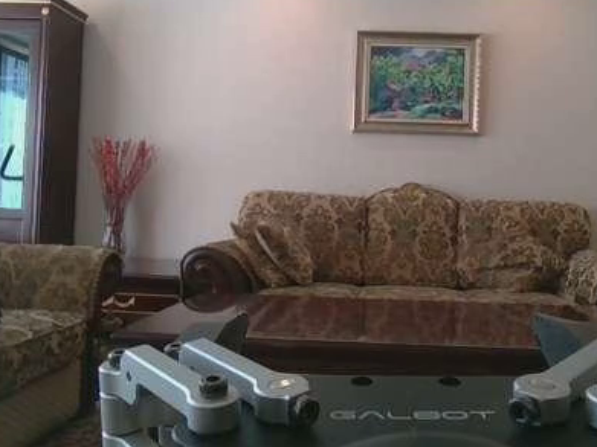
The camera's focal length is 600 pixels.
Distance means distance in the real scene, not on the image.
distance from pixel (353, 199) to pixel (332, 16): 122cm
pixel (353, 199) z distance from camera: 354cm
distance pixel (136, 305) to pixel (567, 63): 291cm
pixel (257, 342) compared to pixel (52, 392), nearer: pixel (257, 342)
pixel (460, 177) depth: 368cm
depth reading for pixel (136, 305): 314cm
